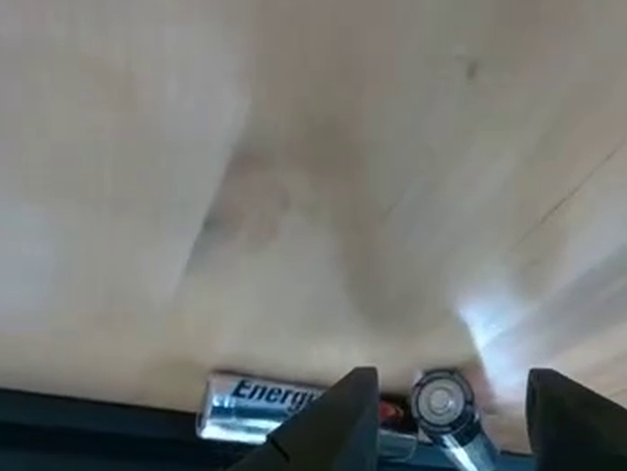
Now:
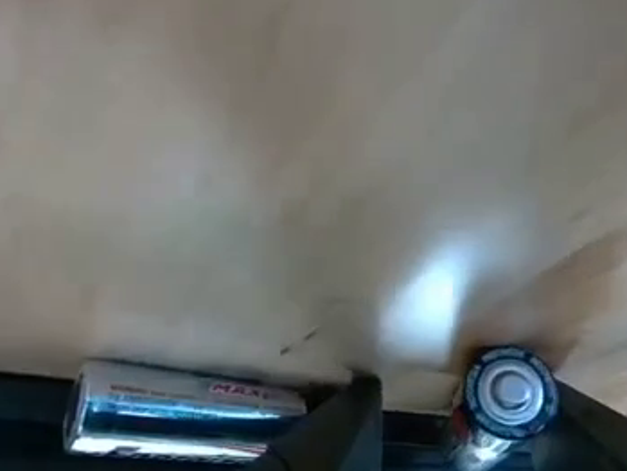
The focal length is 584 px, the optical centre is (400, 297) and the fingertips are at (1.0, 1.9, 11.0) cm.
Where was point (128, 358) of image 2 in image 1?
[247, 371]
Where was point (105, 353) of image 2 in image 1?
[228, 366]
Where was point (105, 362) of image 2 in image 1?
[228, 374]
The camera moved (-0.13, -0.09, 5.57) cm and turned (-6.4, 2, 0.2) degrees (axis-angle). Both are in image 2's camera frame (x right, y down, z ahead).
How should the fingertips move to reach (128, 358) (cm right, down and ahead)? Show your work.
Match in image 1: (247, 371)
Lens distortion: small
Without the rotation = (247, 371) rotated by (6.4, -2, -0.2) degrees = (226, 306)
Parallax in x = 226 - 128 = 98 px
Pixels from centre = 226 - 400 = -174 px
Depth = (focal length * move right - pixels from centre * move ahead) / parallax = (584 * (-0.13) - (-174) * 5.57) / 98 = (-75.92 - (-969.18)) / 98 = 893.26 / 98 = 9.1 cm
Right of the camera = (x - centre x) * depth / focal length = (128 - 400) * 9.1 / 584 = -4.2 cm
Down from the camera = (y - centre y) * depth / focal length = (358 - 297) * 9.1 / 584 = 1.0 cm
From the fingertips = (right, down, depth) - fingertips = (-4.2, 1.0, 9.1) - (1.0, 1.9, 11.0) = (-5.2, -0.9, -1.9) cm
Between the fingers? no
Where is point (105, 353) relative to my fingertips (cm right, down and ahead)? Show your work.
Match in image 1: (228, 366)
Lens distortion: small
Without the rotation = (228, 366) rotated by (6.4, -2, -0.2) degrees = (207, 301)
Parallax in x = 207 - 105 = 102 px
Pixels from centre = 207 - 400 = -193 px
Depth = (focal length * move right - pixels from centre * move ahead) / parallax = (584 * (-0.13) - (-193) * 5.57) / 102 = (-75.92 - (-1075.01)) / 102 = 999.09 / 102 = 9.8 cm
Right of the camera = (x - centre x) * depth / focal length = (105 - 400) * 9.8 / 584 = -5.0 cm
Down from the camera = (y - centre y) * depth / focal length = (353 - 297) * 9.8 / 584 = 0.9 cm
From the fingertips = (right, down, depth) - fingertips = (-5.0, 0.9, 9.8) - (1.0, 1.9, 11.0) = (-6.0, -1.0, -1.2) cm
Between the fingers? no
